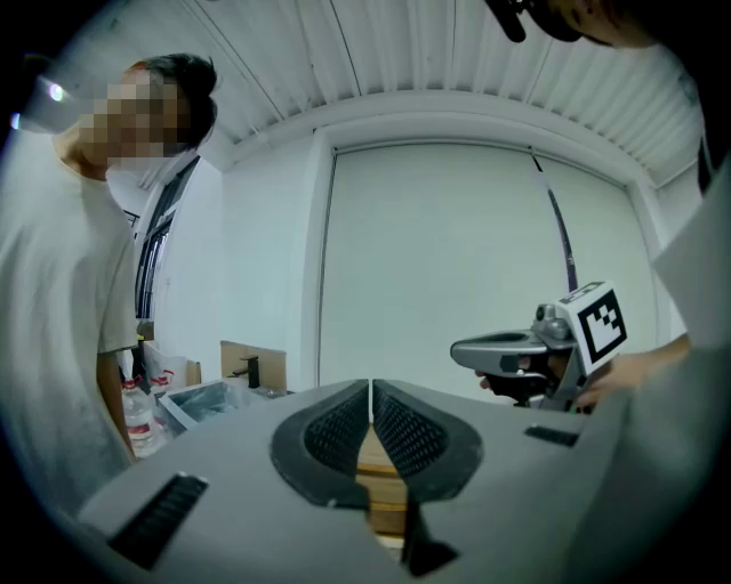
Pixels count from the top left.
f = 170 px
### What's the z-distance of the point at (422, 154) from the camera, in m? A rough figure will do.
About 1.08 meters.

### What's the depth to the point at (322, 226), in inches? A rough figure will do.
Depth: 44 inches.

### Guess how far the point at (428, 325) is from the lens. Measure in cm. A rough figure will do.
Somewhere near 91 centimeters.

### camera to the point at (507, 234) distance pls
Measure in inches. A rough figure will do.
That's 35 inches.

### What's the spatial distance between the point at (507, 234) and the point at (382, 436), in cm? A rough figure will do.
About 127 centimeters.

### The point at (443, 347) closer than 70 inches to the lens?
yes

